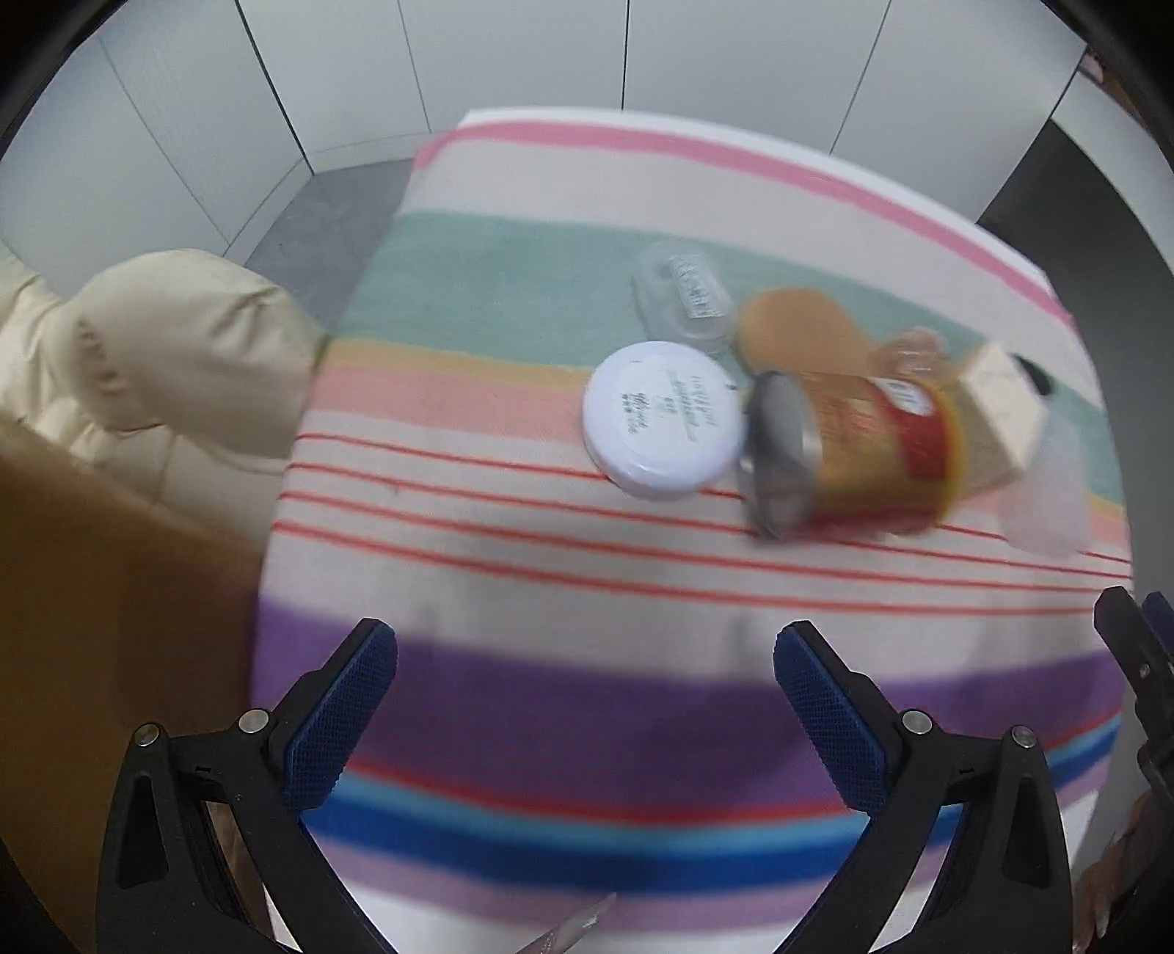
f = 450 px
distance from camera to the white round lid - 14.8 cm.
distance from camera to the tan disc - 16.7 cm.
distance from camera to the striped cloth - 13.4 cm.
